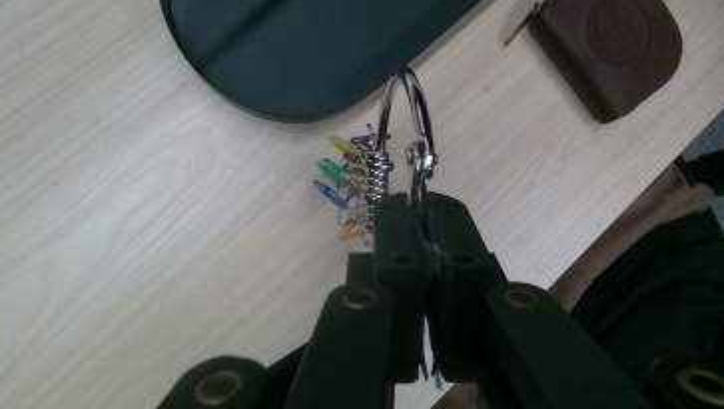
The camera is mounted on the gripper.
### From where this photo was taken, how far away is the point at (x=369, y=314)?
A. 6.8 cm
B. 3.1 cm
A.

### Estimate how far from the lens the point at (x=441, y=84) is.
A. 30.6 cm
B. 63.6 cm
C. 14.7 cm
A.

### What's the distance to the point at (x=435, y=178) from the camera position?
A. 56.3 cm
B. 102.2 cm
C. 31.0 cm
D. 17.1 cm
C.

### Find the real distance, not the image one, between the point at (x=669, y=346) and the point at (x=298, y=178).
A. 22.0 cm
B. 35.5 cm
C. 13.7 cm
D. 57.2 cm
B.

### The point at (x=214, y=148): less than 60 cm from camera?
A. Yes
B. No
A.

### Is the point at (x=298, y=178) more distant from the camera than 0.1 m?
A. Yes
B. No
A.

